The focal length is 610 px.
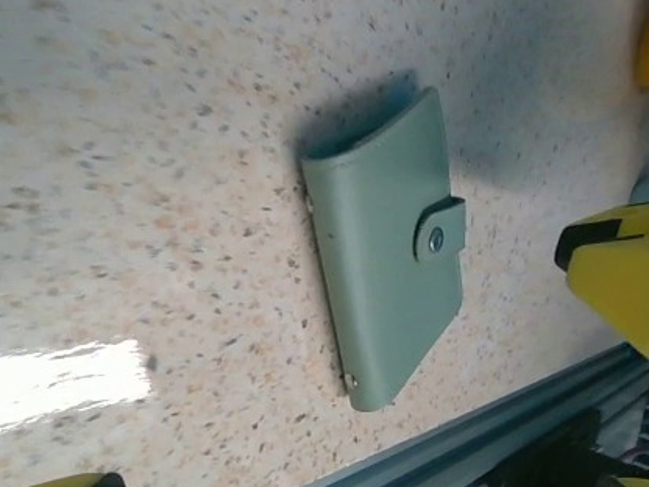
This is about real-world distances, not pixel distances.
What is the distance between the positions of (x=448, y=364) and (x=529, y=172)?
11.7cm

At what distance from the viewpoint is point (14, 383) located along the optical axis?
0.480ft

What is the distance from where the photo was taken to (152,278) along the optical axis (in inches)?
6.68

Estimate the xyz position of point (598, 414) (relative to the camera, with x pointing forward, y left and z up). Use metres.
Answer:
(0.522, -0.245, -0.153)

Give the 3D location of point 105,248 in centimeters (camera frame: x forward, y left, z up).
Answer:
(15.8, 5.6, -0.2)

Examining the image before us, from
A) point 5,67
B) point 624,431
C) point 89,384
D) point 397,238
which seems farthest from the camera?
point 624,431

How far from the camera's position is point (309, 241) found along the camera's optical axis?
0.214 metres

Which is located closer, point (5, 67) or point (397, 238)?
point (5, 67)

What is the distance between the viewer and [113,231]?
15.9 centimetres

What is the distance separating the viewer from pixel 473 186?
291mm

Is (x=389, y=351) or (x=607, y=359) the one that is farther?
(x=607, y=359)

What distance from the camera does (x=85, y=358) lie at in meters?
0.159

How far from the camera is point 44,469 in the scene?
15.5 centimetres

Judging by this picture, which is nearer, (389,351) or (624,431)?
(389,351)

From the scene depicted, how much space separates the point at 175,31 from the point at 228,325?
0.285ft

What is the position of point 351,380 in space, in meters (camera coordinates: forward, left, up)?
(0.231, -0.011, -0.053)

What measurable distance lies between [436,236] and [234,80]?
0.338 ft

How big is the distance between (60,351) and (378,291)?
0.109m

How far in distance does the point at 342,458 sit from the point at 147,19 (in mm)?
183

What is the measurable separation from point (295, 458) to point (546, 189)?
222 millimetres

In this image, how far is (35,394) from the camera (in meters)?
0.151

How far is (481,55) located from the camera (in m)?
0.275

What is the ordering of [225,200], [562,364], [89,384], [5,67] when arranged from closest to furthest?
[5,67]
[89,384]
[225,200]
[562,364]
